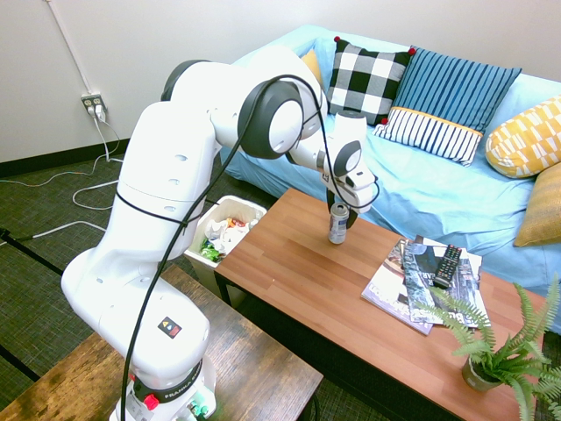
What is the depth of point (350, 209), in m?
0.990
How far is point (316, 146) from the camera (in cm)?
82.1
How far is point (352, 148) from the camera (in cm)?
80.7
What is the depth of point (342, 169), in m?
0.813
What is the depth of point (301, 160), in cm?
85.3
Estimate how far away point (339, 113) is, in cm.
85.0
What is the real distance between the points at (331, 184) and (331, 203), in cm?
7.8
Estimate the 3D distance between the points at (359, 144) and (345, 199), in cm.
19.5
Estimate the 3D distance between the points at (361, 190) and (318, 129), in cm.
32.2
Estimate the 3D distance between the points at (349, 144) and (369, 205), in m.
0.205
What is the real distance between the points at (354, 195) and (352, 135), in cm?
17.9
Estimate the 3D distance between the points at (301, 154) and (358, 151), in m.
0.135
